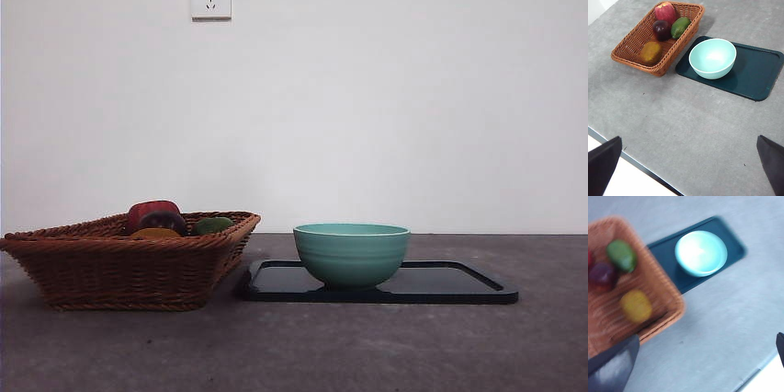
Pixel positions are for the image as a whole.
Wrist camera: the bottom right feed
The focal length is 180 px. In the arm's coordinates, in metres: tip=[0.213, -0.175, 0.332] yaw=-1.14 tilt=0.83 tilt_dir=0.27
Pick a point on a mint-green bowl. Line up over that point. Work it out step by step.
Mint-green bowl: pixel (700, 253)
Where the gripper would land: (684, 371)
Error right in the image ~ 0.027 m
Error up in the image ~ 0.298 m
Image right, in the arm's axes = (cos(yaw), sin(yaw)) = (cos(-1.14), sin(-1.14)) = (0.418, -0.909)
Image up, in the arm's axes = (-sin(yaw), cos(yaw)) = (0.909, 0.418)
Move = error right * image right + error up * image up = 0.027 * (0.418, -0.909) + 0.298 * (0.909, 0.418) = (0.282, 0.100) m
New position = tip + move = (0.213, -0.175) + (0.282, 0.100) = (0.495, -0.075) m
Length of the move = sqrt(0.282**2 + 0.100**2) = 0.299 m
Lined up to begin with (within 0.02 m)? 0.299 >= 0.02, so no
